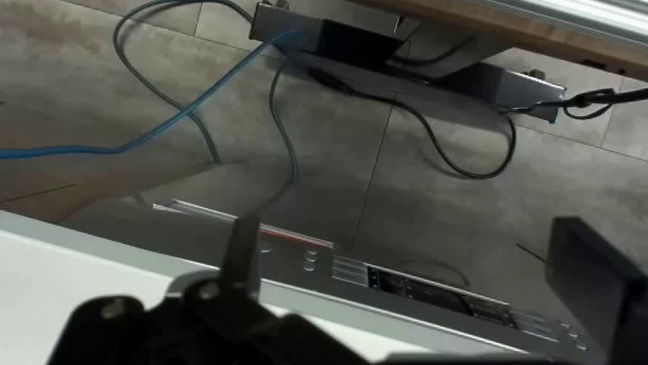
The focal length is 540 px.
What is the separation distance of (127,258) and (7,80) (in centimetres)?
110.0

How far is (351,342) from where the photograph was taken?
0.341 meters

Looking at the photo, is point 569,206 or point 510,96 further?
point 569,206

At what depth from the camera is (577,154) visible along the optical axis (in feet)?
4.236

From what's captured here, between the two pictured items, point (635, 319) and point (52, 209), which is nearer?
point (635, 319)

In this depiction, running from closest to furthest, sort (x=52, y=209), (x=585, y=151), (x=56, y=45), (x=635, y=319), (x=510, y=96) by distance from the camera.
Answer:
(x=635, y=319) < (x=52, y=209) < (x=510, y=96) < (x=56, y=45) < (x=585, y=151)

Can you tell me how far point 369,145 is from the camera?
1.258 metres

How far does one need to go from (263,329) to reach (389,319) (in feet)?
0.946

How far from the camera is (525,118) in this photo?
4.188 feet

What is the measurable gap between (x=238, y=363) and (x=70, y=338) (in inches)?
1.25

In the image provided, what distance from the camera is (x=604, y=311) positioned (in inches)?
5.29

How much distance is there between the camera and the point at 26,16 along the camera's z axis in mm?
1200

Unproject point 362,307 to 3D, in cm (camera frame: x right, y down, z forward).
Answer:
(2.6, 8.7, 37.8)

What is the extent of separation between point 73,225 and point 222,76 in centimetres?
89.6

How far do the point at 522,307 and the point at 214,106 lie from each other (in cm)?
91.2

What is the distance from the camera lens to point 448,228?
4.248 feet

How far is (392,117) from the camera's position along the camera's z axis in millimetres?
1260

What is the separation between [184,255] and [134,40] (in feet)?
3.208

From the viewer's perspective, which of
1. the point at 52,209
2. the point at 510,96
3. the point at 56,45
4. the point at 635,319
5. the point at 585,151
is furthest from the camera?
the point at 585,151

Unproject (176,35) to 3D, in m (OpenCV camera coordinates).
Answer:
(-0.337, -0.334, 1.208)

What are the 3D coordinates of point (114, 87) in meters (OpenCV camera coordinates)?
(-0.480, -0.217, 1.214)

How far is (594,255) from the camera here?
13.8cm

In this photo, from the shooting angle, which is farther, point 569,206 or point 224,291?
point 569,206
